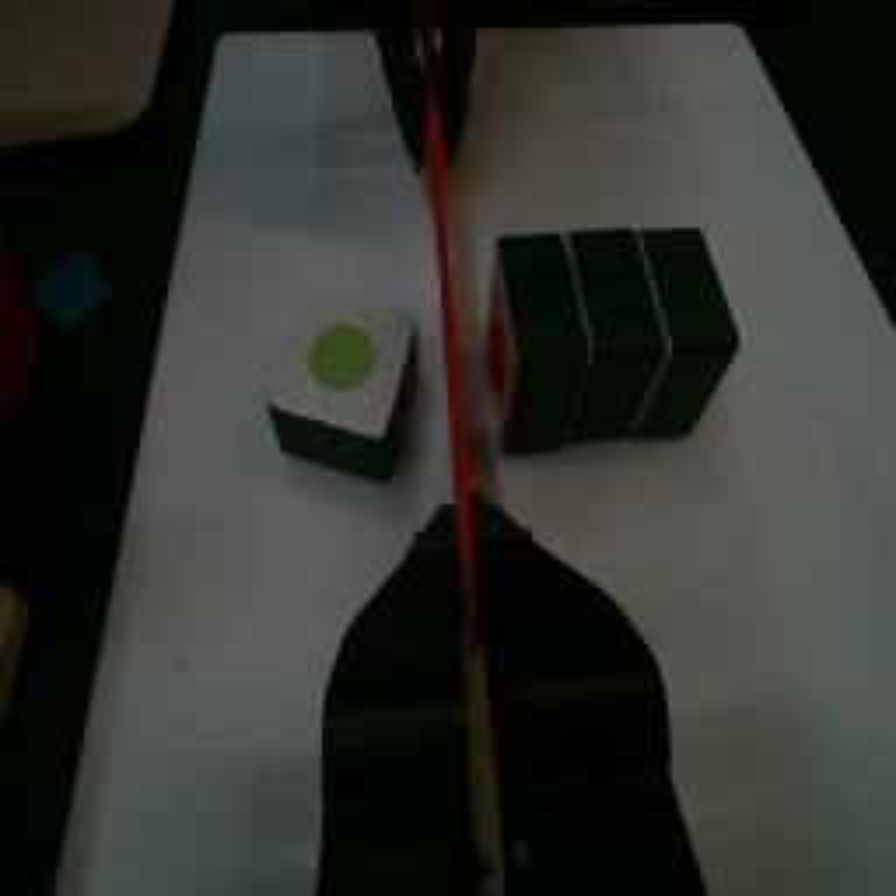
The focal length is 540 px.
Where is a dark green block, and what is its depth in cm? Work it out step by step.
Position in the image: (614, 281)
Edges: (591, 335), (664, 334)
Span in the image = sqrt((664 - 591)^2 + (335 - 334)^2) = 73 px
True span: about 2.1 cm
Depth = focal length * true span / span in the image = 540 * 2.1 / 73 = 15.5 cm
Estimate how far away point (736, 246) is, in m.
0.217
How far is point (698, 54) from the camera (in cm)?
27.0
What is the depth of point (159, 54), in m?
0.266
